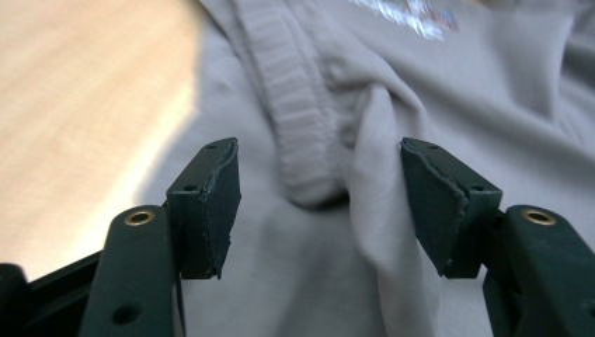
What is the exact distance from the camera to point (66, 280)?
0.063 m

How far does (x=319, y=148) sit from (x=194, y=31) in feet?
0.420

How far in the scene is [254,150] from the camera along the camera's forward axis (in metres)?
0.174

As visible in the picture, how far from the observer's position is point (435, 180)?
0.086 meters

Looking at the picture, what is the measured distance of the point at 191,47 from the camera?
0.205m

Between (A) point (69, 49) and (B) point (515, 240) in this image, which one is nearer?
(B) point (515, 240)

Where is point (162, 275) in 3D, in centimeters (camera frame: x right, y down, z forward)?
(-2.5, 2.0, 5.5)

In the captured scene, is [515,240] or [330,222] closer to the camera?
[515,240]

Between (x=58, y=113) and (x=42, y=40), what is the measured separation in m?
0.062

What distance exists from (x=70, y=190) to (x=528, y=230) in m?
0.186

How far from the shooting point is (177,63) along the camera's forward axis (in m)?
0.196

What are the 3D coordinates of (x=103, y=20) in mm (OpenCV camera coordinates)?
(-133, -102, 207)

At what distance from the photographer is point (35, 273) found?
0.427 feet

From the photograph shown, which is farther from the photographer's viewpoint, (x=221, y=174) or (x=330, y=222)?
(x=330, y=222)

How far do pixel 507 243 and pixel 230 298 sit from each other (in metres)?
0.105

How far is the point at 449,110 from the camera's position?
0.194 m

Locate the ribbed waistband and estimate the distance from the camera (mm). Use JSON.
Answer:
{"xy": [295, 127], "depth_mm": 171}

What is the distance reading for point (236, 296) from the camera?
5.13 inches
